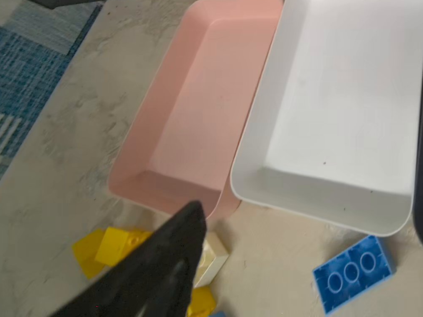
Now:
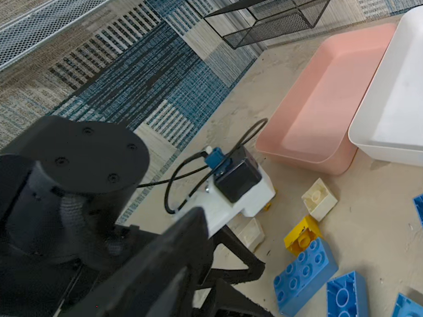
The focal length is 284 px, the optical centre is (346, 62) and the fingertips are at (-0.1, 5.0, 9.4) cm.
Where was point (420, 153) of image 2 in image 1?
[319, 205]
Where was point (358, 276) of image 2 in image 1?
out of view
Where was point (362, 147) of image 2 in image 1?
[248, 197]
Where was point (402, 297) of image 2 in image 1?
out of view
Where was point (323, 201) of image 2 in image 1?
[212, 263]
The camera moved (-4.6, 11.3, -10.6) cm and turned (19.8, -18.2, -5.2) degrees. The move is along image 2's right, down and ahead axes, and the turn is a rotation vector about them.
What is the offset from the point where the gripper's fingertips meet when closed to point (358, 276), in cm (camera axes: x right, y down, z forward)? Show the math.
Same point in image 1: out of view, so can't triangulate
Depth ~ 26.2 cm
Right of the camera ~ 1.1 cm
Down from the camera ~ 18.6 cm
Offset = (right, down, depth) - fingertips = (1.1, 18.6, 26.2) - (-0.1, 5.0, 9.4) = (1.2, 13.6, 16.8) cm
If I closed now, would that point be between the fingertips? no
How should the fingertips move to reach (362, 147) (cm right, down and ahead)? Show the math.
Same point in image 1: (248, 197)
Lens distortion: small
Corrected for the turn = (248, 197) rotated by (-19.8, 18.2, 5.2) degrees = (312, 322)
Shift in y = 322 - 147 = 175 px
Pixels from centre = 322 - 62 = 260 px
Depth = (focal length * move down - pixels from centre * move ahead) / shift = (284 * 11.3 - 260 * (-10.6)) / 175 = (3209.2 - (-2756)) / 175 = 5965.2 / 175 = 34.1 cm
Right of the camera ~ 1.9 cm
Down from the camera ~ 9.6 cm
Offset = (right, down, depth) - fingertips = (1.9, 9.6, 34.1) - (-0.1, 5.0, 9.4) = (2.0, 4.6, 24.7) cm
If I closed now, would that point be between the fingertips? no
